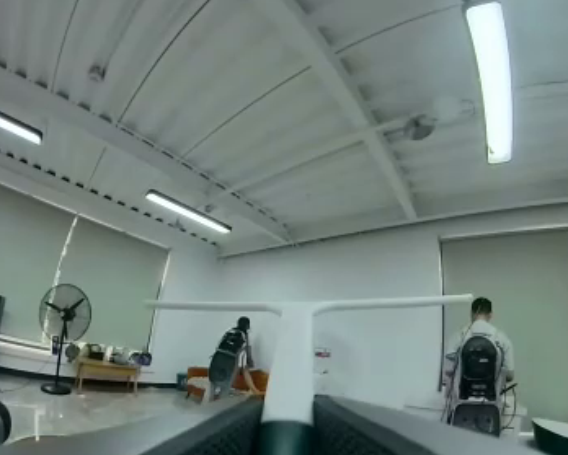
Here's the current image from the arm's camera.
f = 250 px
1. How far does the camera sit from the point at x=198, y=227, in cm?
419 cm
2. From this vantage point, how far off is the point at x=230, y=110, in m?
1.92 m
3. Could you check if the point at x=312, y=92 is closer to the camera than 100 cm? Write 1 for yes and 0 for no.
0
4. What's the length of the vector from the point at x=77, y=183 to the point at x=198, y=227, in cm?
203 cm
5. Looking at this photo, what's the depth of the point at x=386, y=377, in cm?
218 cm
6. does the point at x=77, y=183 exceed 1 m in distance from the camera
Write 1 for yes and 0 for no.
1
